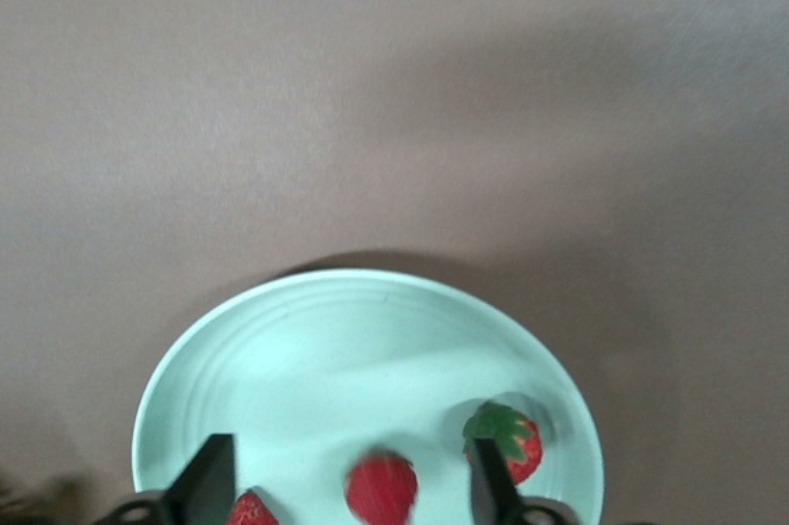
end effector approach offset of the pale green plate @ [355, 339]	6.6 cm
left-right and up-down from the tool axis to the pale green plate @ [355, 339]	left by 0.3 cm, up by 2.9 cm
